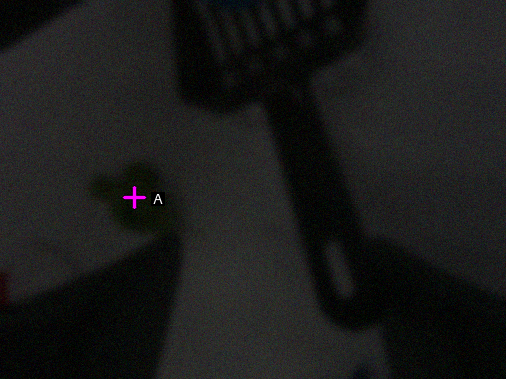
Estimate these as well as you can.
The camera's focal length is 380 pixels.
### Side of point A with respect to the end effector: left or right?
left

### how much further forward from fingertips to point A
0.063 meters

